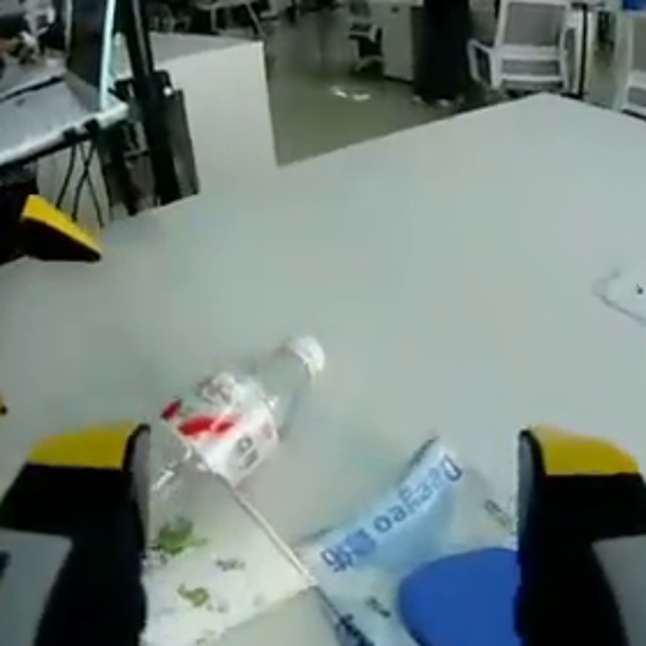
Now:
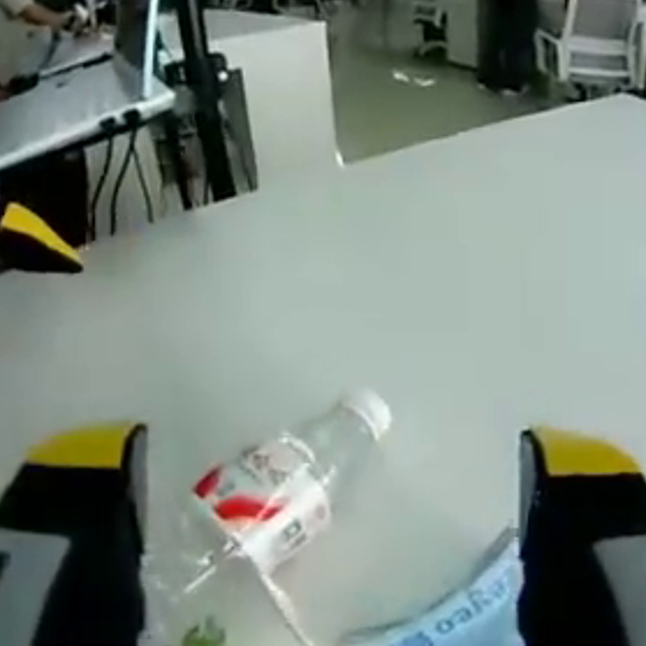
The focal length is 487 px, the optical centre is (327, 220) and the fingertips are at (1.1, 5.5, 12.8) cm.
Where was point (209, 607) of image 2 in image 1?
[179, 509]
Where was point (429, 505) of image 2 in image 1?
[364, 428]
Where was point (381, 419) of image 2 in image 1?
[317, 358]
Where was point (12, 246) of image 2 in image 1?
[32, 236]
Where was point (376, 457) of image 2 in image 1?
[315, 389]
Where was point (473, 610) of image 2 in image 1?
[406, 509]
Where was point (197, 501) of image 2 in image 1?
[164, 424]
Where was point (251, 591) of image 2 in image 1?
[211, 490]
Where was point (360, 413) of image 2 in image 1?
[299, 354]
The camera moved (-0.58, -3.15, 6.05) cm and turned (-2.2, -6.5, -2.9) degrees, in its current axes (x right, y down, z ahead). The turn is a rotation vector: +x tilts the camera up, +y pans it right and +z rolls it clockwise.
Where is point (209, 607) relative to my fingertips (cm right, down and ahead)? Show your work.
Same point in image 1: (179, 509)
Lens distortion: too large to triangulate
Depth by eye ~ 14.5 cm
Right of the camera ~ -4.7 cm
Down from the camera ~ 15.6 cm
From the fingertips = (right, down, depth) - fingertips = (-4.7, 15.6, 14.5) - (1.1, 5.5, 12.8) = (-5.8, 10.1, 1.7) cm
Between the fingers? no
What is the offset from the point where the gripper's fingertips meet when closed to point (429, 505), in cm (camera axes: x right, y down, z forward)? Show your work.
Same point in image 1: (364, 428)
Lens distortion: too large to triangulate
Depth by eye ~ 23.2 cm
Right of the camera ~ 5.7 cm
Down from the camera ~ 15.8 cm
From the fingertips = (right, down, depth) - fingertips = (5.7, 15.8, 23.2) - (1.1, 5.5, 12.8) = (4.6, 10.3, 10.4) cm
Between the fingers? no
